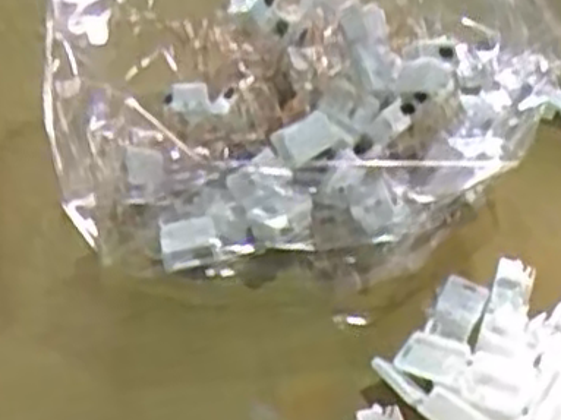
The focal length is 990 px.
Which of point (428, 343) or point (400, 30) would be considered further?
point (400, 30)

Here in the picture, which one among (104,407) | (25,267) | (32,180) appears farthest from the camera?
(32,180)

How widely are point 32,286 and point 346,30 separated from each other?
199 millimetres

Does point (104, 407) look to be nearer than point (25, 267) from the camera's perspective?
Yes

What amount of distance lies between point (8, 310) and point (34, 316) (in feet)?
0.04

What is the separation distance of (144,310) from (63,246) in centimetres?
5.1

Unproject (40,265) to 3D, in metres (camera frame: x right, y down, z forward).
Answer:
(-0.106, 0.025, 0.439)

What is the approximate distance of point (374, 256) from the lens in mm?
449

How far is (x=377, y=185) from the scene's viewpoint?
44.8 cm

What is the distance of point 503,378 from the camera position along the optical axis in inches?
15.39

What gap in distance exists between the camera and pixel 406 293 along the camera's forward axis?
1.492 feet

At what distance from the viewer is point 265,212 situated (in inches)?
17.46

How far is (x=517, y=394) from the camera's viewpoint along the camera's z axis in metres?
0.39

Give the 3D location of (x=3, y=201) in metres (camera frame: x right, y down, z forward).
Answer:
(-0.131, -0.004, 0.468)

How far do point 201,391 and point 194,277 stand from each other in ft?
0.20

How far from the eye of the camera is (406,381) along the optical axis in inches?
15.77

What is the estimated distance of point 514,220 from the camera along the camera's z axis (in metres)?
0.50

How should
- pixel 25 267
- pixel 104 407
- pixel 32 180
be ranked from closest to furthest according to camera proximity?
pixel 104 407 < pixel 25 267 < pixel 32 180

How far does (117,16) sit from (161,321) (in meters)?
0.17

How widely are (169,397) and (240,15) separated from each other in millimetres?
206

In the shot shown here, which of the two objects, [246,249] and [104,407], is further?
[246,249]

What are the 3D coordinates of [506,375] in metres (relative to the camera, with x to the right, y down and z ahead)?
(0.090, 0.066, 0.392)

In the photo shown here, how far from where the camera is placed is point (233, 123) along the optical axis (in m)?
0.47
